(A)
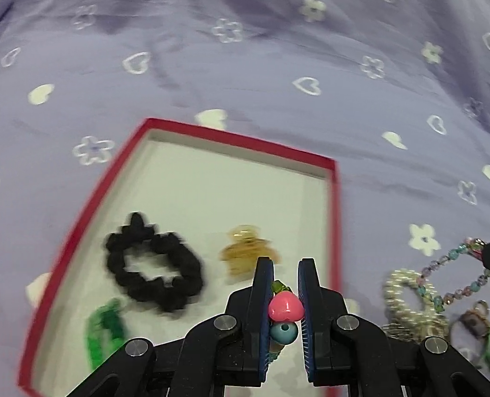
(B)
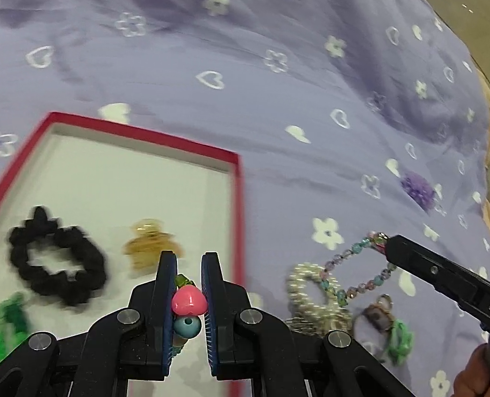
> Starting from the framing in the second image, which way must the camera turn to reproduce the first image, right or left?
left
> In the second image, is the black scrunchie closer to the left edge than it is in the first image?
yes
